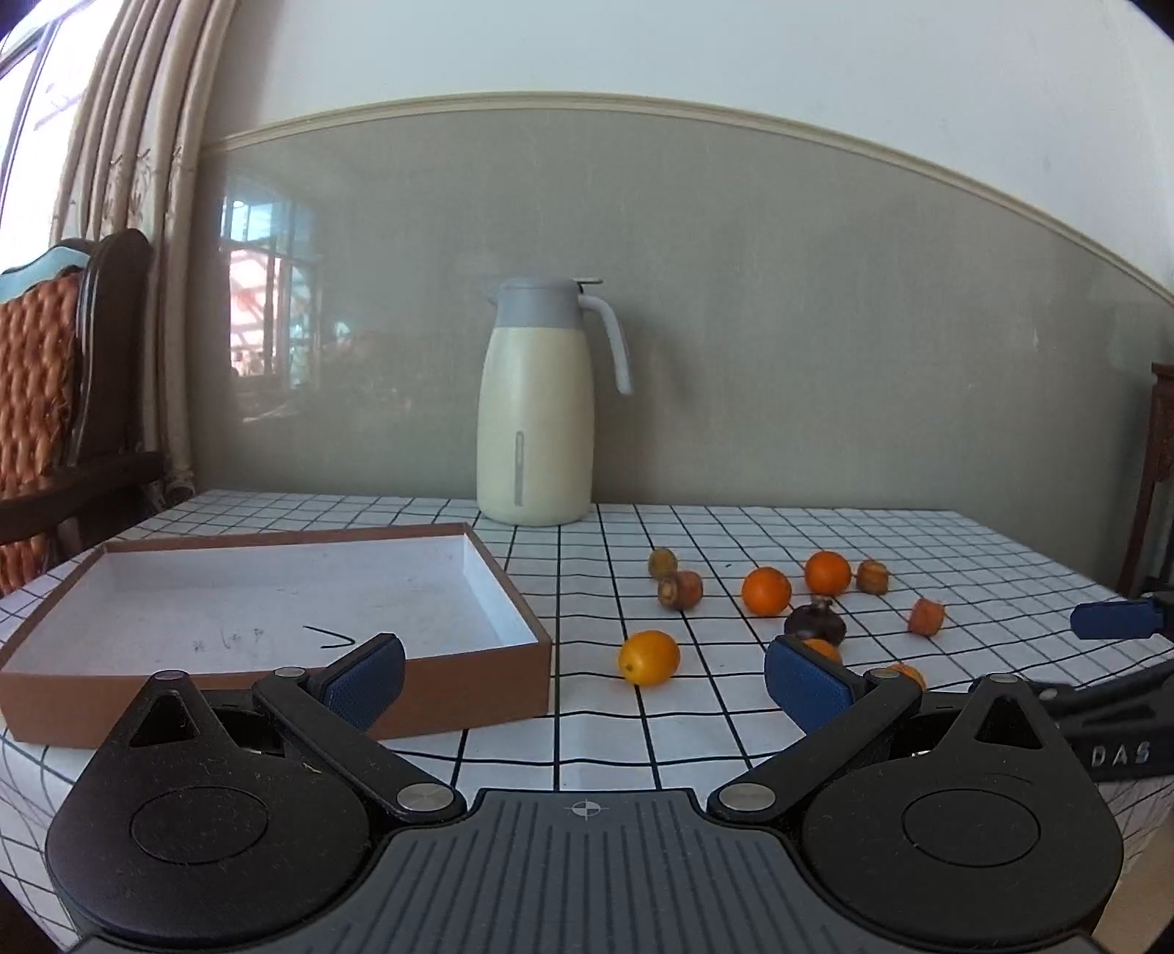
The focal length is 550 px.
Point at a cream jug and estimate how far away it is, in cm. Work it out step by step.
Position in the image: (534, 412)
Endpoints: (547, 525), (561, 279)
Size in pixels = sqrt((561 - 547)**2 + (525 - 279)**2) = 246 px
Real size ~ 27.6 cm
Distance = focal length * real size / size in pixels = 550 * 27.6 / 246 = 61.7 cm
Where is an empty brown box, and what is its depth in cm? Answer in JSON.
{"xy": [478, 683], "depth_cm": 26.5}
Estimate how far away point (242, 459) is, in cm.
72.9
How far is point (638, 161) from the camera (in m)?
0.650
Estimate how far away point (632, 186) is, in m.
0.660
